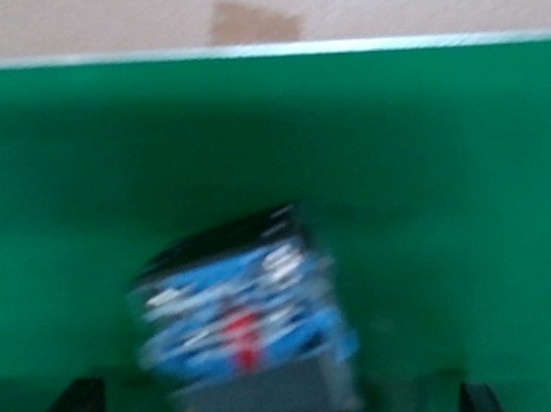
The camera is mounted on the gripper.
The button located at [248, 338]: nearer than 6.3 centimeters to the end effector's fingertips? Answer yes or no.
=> yes
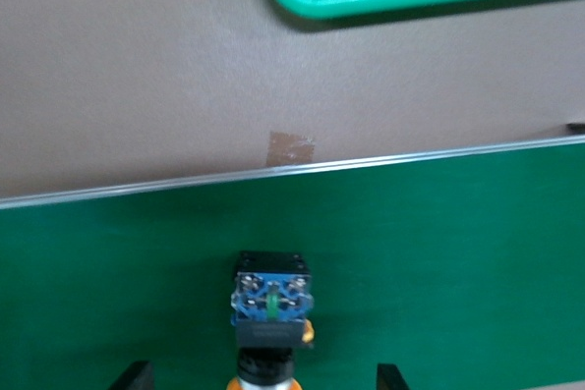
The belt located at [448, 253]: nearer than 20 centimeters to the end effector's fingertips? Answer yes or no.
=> yes
